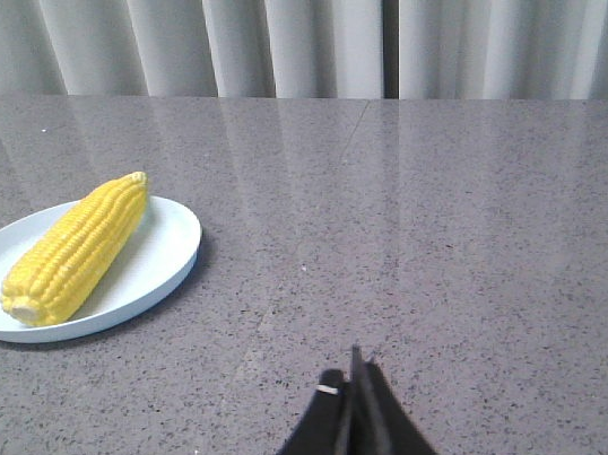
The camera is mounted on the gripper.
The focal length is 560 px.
Input: For someone behind the camera facing the same way, is the corn near (49, 282) on their left-hand side?
Output: Yes.
Input: If you covered the half of the photo that doesn't show the corn near (49, 282), which half would stay visible, left or right?
Output: Left.
